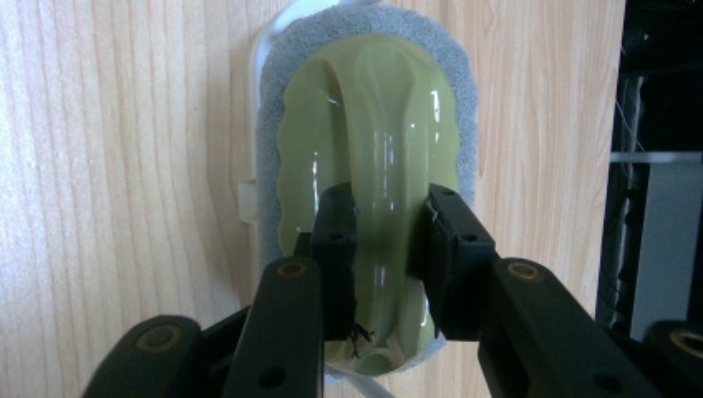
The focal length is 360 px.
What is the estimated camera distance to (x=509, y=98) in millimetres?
251

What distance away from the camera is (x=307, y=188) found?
0.100m

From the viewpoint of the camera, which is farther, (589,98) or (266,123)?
(589,98)

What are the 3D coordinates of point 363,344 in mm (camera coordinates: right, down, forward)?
(3, 38, 94)

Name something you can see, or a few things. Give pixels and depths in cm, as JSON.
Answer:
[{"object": "white holder", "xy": [246, 203], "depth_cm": 15.7}, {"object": "pale green glossy handle", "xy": [373, 106], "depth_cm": 9.1}]

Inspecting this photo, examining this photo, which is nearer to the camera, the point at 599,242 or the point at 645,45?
the point at 599,242

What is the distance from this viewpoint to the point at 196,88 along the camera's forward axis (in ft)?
0.470

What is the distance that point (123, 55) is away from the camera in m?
0.129

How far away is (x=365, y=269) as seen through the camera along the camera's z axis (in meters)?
0.093

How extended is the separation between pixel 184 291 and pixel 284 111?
0.302 feet

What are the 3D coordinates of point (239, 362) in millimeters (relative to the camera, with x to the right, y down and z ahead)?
(-16, 23, 50)

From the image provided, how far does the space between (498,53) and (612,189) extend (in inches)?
73.09

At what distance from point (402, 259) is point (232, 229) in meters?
0.092

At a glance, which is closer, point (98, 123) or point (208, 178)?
point (98, 123)

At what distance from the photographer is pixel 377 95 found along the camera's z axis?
0.301ft

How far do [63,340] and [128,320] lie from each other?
20 millimetres

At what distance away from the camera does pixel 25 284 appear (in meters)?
0.122

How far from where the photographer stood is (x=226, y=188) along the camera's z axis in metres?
0.154
